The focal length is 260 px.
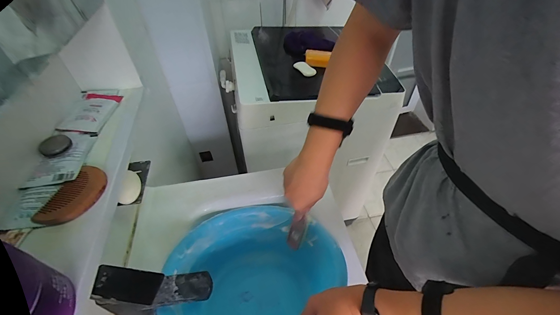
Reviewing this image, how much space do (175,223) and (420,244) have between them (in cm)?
51.2

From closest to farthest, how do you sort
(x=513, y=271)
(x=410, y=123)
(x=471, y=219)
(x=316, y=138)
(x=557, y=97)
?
(x=557, y=97)
(x=513, y=271)
(x=471, y=219)
(x=316, y=138)
(x=410, y=123)

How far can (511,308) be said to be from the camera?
261 millimetres

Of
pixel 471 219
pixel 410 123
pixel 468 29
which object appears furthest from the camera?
pixel 410 123

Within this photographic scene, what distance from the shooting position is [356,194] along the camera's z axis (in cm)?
116.8

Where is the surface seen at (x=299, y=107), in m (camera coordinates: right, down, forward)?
(0.060, -0.151, 0.785)

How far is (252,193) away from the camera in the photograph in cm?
67.2

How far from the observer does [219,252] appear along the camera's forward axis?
0.616m

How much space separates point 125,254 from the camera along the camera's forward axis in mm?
542

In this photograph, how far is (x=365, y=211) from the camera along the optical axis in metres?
1.541

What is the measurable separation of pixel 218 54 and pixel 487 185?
1301 millimetres

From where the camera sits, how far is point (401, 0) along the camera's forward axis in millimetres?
285

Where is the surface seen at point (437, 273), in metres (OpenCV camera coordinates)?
(0.248, 0.183, 0.408)

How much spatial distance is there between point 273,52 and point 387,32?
0.971m

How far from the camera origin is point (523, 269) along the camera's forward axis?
0.289 meters

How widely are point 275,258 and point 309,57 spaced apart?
0.670 m

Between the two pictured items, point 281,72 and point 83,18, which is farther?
point 281,72

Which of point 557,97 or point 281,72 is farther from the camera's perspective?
point 281,72

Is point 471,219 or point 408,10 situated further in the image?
point 471,219

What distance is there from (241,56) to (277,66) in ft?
1.075

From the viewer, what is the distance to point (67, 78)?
0.429m

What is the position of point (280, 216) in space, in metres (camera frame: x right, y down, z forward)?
(0.001, 0.145, 0.633)

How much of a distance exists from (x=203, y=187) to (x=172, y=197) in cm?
7.5
